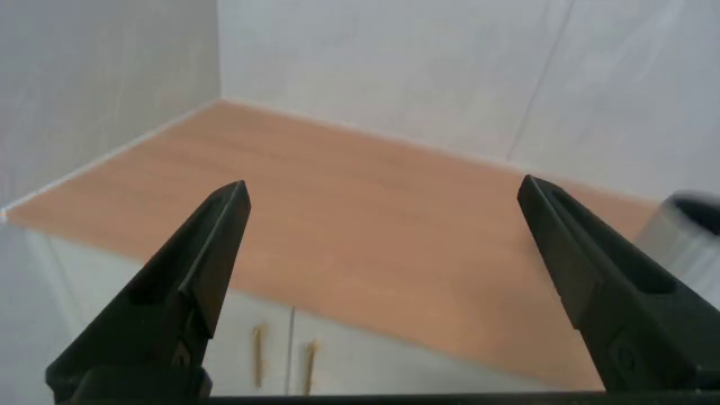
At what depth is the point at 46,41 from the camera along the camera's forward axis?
0.499 meters

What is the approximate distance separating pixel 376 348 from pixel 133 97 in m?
0.614

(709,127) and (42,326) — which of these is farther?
(709,127)

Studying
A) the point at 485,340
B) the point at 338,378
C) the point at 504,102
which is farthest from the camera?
the point at 504,102

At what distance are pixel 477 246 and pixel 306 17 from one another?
0.604 m

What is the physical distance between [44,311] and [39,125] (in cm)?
30.6

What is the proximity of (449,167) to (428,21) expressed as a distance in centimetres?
30.5

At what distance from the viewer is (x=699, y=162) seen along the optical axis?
78.2cm

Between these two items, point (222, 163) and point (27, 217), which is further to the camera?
point (222, 163)

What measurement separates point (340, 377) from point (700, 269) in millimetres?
435

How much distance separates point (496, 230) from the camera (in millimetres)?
626

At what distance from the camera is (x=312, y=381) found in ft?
1.782

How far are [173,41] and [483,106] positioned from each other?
662 mm

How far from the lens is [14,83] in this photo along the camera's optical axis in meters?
0.477

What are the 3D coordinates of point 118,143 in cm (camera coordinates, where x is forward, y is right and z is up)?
(66.0, -43.6, 11.7)

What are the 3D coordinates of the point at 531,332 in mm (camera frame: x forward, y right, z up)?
(445, 213, -153)

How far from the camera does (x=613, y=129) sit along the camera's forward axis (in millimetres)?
784

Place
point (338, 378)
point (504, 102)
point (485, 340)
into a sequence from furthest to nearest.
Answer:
point (504, 102) > point (338, 378) > point (485, 340)

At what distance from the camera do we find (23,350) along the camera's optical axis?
23.16 inches

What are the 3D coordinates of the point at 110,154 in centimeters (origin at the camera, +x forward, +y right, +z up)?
(62.3, -42.5, 9.1)

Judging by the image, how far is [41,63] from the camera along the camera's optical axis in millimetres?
501

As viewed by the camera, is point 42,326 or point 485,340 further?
point 42,326

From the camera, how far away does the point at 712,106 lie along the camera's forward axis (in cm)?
72.2
